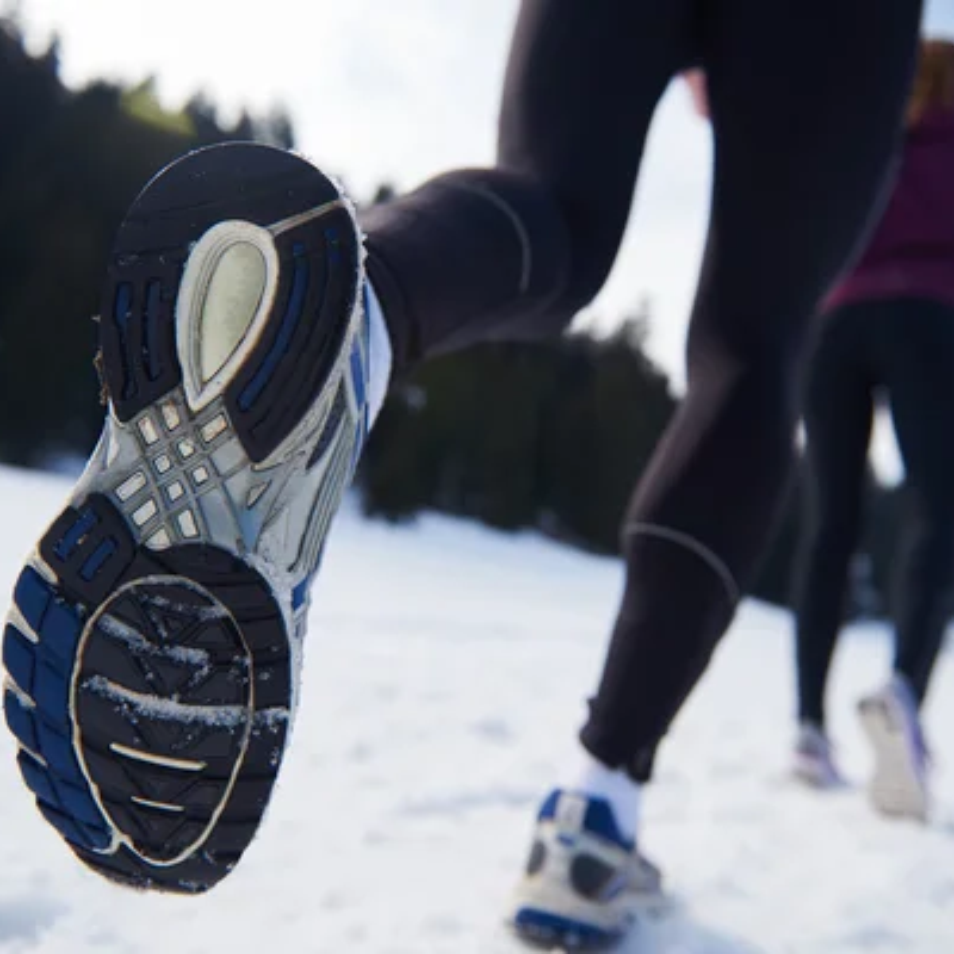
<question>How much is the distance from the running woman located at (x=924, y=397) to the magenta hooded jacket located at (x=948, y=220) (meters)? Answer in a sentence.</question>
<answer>It's about 0.39 m.</answer>
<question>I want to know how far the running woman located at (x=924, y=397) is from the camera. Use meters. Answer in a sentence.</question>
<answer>The camera is 2.40 m from the running woman located at (x=924, y=397).</answer>
